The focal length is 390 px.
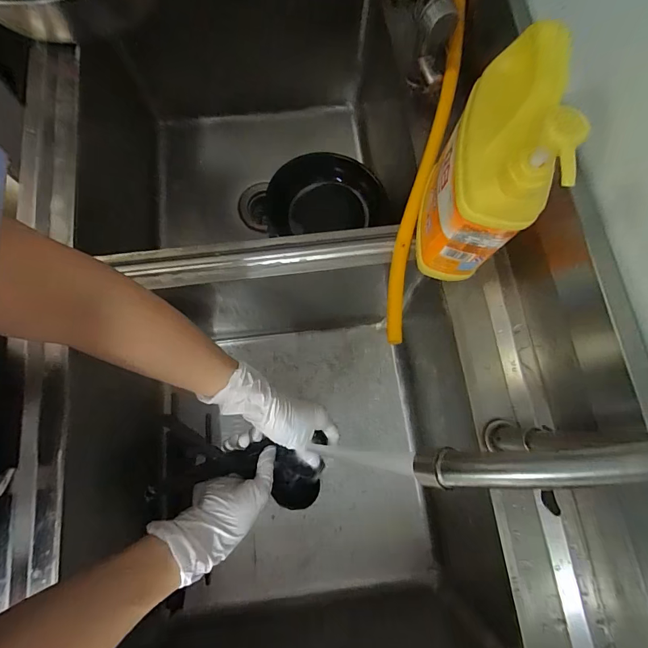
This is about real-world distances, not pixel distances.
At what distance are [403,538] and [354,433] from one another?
18.5cm

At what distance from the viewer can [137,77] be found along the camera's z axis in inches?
29.79

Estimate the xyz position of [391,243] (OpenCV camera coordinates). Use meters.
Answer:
(0.086, -0.102, 0.490)

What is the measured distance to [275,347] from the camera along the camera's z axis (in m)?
0.733

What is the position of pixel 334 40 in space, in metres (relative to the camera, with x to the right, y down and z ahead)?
(0.020, -0.545, 0.740)

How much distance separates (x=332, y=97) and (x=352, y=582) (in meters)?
0.971

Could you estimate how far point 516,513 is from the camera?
0.471 meters

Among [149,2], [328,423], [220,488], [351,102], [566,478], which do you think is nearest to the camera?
[566,478]

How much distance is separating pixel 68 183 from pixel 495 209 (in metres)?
0.537

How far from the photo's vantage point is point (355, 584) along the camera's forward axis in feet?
2.031

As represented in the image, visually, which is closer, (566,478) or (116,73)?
(566,478)

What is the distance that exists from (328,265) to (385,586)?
515 millimetres

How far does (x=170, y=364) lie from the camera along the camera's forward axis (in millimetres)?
367

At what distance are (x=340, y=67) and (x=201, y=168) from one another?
363 millimetres

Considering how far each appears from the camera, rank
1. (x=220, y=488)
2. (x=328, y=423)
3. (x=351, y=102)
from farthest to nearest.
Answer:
(x=351, y=102), (x=328, y=423), (x=220, y=488)

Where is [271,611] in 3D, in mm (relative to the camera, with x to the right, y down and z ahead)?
(-80, 438, 587)

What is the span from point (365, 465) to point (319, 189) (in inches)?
19.59

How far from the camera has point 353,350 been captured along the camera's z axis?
722 millimetres

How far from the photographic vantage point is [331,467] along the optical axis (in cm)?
69.7

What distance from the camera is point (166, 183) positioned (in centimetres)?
88.1

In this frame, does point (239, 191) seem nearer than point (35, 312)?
No

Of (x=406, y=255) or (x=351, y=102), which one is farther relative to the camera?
(x=351, y=102)

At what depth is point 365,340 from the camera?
0.718 meters
